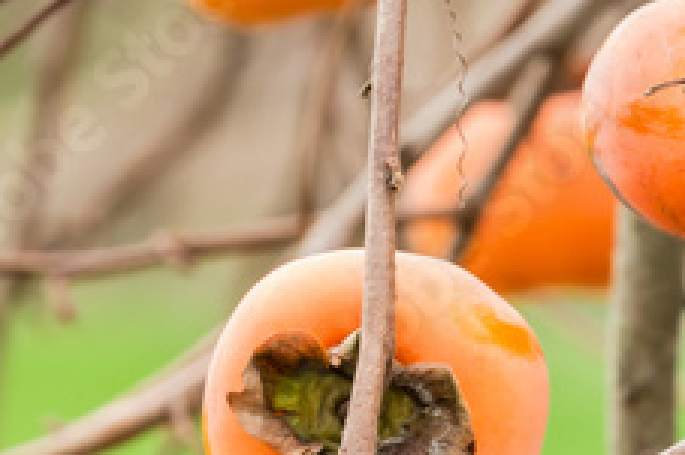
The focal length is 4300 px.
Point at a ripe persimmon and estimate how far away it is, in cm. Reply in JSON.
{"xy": [423, 335], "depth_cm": 86.4}
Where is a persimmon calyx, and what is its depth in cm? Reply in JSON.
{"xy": [318, 432], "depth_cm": 86.8}
